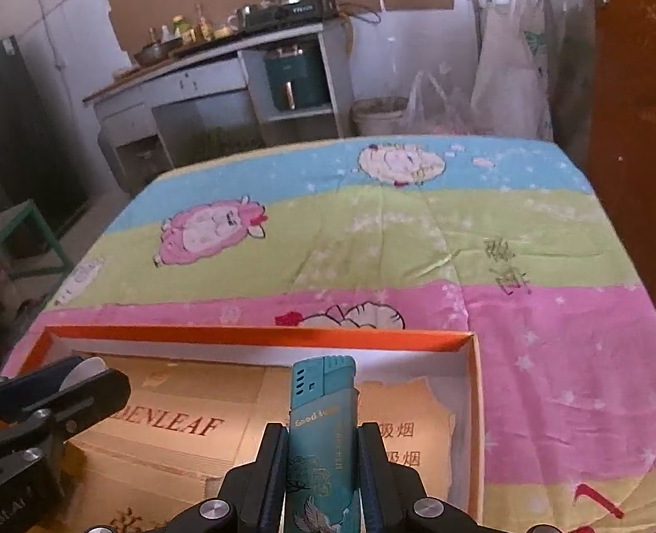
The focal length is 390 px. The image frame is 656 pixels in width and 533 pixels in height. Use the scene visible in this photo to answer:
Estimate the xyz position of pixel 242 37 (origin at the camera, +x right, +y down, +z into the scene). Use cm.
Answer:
(-32.0, -90.6, 128.7)

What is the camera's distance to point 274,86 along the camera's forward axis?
150.7 centimetres

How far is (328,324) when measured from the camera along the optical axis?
0.231 m

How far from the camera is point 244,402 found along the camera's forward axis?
193mm

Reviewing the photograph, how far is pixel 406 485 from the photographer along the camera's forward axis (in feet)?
0.273

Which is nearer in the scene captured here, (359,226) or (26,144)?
(359,226)

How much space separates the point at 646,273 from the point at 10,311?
236.1 centimetres

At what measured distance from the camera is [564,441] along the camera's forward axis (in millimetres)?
145

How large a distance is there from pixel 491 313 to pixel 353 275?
0.095 m

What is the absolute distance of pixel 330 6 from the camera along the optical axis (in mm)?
1279

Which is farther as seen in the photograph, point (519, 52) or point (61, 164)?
point (61, 164)

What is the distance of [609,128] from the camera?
1.978ft

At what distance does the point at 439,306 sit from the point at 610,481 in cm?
14.0

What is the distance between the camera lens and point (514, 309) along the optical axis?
21.3 cm

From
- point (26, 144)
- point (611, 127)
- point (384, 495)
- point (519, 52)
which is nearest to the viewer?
point (384, 495)

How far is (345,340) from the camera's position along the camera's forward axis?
18.3cm

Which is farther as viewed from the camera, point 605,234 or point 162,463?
point 605,234

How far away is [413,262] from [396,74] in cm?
170.7

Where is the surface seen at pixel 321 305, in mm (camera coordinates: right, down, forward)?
(-4, 25, 244)

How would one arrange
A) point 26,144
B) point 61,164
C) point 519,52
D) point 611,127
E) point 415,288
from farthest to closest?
point 61,164, point 26,144, point 519,52, point 611,127, point 415,288

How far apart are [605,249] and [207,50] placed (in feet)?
5.009

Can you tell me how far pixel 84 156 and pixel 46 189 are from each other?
39.1cm

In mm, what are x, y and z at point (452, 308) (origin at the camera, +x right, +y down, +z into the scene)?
(74, 24, 222)
